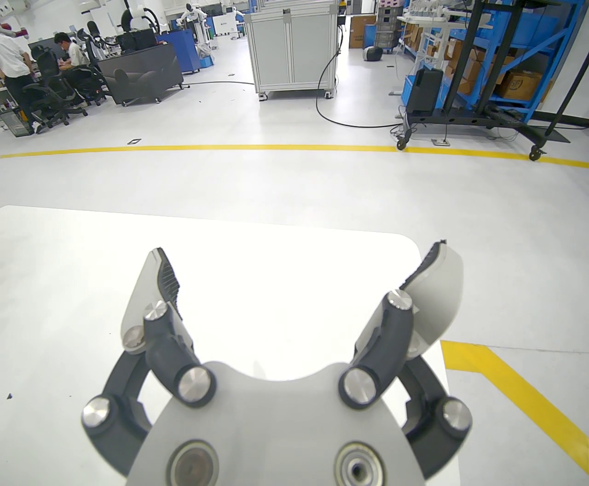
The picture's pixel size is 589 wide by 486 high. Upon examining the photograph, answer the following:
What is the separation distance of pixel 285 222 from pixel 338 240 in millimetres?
869

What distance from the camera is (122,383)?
0.070 meters

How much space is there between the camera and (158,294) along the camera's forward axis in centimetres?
8.7

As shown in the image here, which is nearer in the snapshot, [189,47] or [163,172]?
[163,172]

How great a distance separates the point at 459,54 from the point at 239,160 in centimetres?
211.3

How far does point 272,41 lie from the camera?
7.194ft

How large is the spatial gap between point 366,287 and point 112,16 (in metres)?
6.533

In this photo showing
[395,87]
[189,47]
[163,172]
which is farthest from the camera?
[189,47]

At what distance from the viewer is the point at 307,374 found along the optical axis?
0.778ft

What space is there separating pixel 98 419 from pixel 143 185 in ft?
6.150

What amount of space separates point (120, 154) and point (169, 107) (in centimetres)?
119.6

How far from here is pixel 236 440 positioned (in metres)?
0.047

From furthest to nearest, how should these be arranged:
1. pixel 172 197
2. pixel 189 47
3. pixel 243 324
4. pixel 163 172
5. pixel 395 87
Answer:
pixel 189 47, pixel 395 87, pixel 163 172, pixel 172 197, pixel 243 324

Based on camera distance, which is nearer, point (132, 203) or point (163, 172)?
point (132, 203)

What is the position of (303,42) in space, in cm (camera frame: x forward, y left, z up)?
(215.7, -19.2, 199.3)

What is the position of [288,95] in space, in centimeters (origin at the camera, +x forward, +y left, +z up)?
(270.0, -3.7, 175.8)

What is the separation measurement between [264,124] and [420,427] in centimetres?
238.1

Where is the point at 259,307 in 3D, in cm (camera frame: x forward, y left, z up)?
(29.4, 3.5, -9.7)

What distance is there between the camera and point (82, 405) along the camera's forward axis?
0.234 meters

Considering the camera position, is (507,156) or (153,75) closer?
(507,156)

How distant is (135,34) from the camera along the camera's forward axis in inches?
106.33

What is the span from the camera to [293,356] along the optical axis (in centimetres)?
25.2

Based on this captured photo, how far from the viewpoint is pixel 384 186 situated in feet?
4.488
